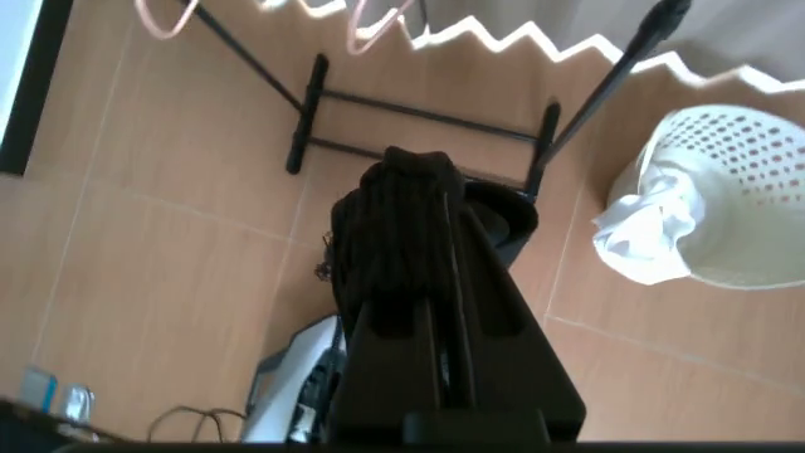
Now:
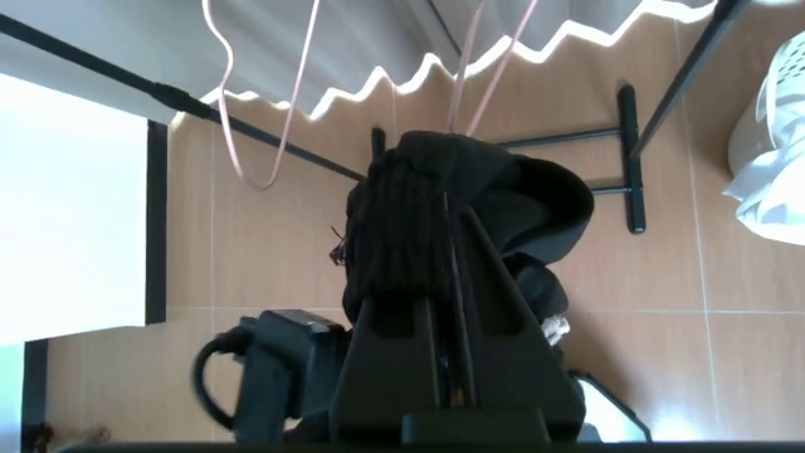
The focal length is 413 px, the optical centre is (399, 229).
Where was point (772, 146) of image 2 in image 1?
[637, 191]
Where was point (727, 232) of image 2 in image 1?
[584, 252]
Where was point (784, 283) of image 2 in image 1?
[608, 308]
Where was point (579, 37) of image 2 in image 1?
[535, 41]
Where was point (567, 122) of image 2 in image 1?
[497, 117]
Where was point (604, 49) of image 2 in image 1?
[550, 63]
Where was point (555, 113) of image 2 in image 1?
[490, 105]
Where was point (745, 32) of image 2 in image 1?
[658, 95]
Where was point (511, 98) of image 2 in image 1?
[457, 75]
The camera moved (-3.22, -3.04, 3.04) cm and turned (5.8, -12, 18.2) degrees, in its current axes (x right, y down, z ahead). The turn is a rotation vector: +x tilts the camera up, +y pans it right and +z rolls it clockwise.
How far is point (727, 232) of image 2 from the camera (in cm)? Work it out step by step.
In image 1: (584, 252)
Lens distortion: small
Corrected for the turn = (584, 252) rotated by (-5.8, 12, -18.2) degrees = (705, 217)
Disparity in x = 705 - 727 = -22 px
Pixels from centre = 705 - 399 = 306 px
Depth = (focal length × move right - pixels from centre × move ahead) / disparity = (413 × (-3.22) - 306 × 3.04) / (-22) = (-1329.86 - 930.24) / (-22) = -2260.1 / (-22) = 102.7 cm
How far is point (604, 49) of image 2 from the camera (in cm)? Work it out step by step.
In image 1: (550, 63)
Lens distortion: small
Corrected for the turn = (550, 63) rotated by (-5.8, 12, -18.2) degrees = (588, 43)
Disparity in x = 588 - 604 = -16 px
Pixels from centre = 588 - 399 = 189 px
Depth = (focal length × move right - pixels from centre × move ahead) / disparity = (413 × (-3.22) - 189 × 3.04) / (-16) = (-1329.86 - 574.56) / (-16) = -1904.42 / (-16) = 119.0 cm
